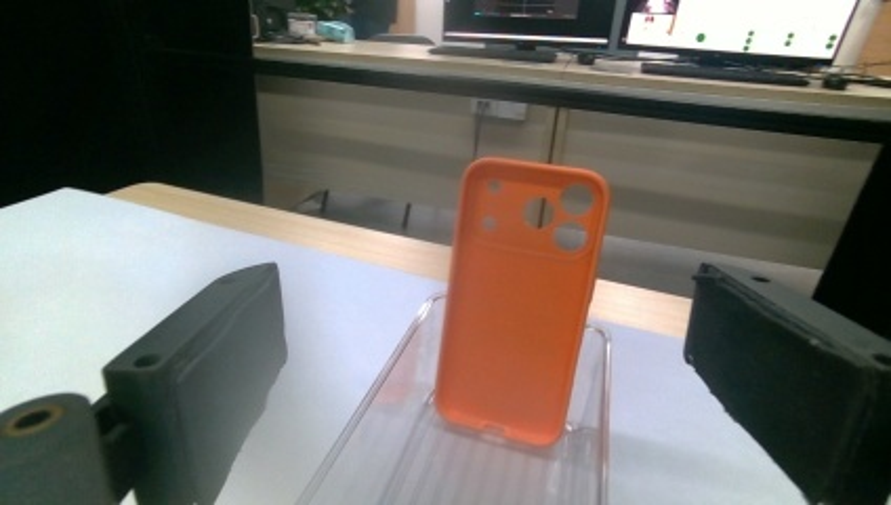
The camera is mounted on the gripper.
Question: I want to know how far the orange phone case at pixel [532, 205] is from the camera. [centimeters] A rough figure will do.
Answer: It's about 24 centimeters away.

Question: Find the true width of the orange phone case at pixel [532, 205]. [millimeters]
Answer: 75 millimeters or so.

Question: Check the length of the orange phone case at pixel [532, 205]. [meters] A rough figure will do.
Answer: I'd say 0.15 meters.

